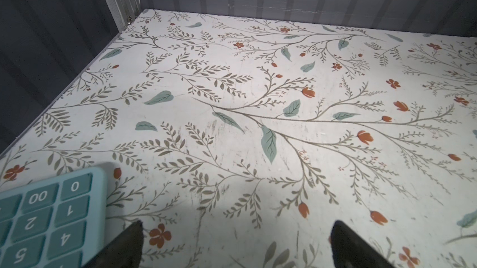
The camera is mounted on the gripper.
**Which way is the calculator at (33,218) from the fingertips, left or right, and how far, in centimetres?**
The off-center distance of the calculator at (33,218) from the gripper centerline is 12.9 centimetres left.

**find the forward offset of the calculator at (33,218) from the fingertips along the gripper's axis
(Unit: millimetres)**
In the pointing direction, the distance still to close between the jaws and the calculator at (33,218) is 24 millimetres.

